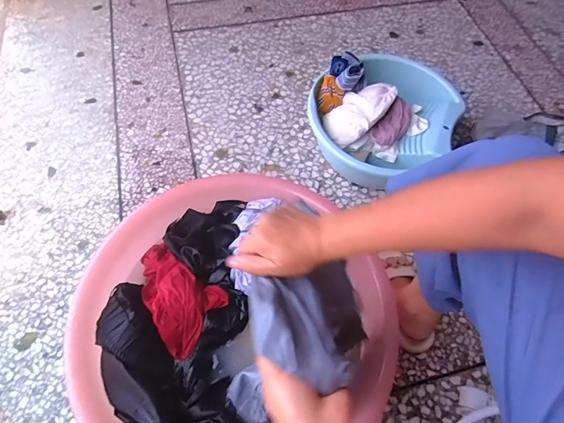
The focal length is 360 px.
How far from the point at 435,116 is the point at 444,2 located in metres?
0.655

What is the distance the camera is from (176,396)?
54.2 centimetres

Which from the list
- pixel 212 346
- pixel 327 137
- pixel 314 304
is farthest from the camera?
pixel 327 137

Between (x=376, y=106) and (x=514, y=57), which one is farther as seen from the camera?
(x=514, y=57)

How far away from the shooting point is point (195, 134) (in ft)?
3.087

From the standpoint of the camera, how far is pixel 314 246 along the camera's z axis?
0.403 metres

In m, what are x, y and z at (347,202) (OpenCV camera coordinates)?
(0.156, -0.020, 0.861)

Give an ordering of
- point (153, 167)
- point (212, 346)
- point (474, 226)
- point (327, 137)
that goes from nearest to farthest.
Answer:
1. point (474, 226)
2. point (212, 346)
3. point (327, 137)
4. point (153, 167)

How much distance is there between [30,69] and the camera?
103.1 cm

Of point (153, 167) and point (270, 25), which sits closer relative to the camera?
point (153, 167)

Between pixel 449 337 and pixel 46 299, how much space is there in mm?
808

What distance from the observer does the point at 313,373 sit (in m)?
0.348

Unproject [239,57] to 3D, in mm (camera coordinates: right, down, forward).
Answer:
(-128, -460, 1083)

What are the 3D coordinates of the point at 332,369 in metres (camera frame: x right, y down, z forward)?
(0.049, 0.154, 0.354)

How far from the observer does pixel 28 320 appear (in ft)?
2.296

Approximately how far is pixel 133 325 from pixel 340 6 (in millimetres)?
1153

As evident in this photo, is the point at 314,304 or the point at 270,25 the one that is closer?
the point at 314,304

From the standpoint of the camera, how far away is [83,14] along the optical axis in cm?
115.5

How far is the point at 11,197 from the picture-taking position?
32.53 inches

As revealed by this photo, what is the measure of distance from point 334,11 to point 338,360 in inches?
45.79

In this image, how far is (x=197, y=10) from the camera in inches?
46.50

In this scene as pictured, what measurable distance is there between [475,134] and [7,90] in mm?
1256

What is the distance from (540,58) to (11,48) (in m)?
1.582
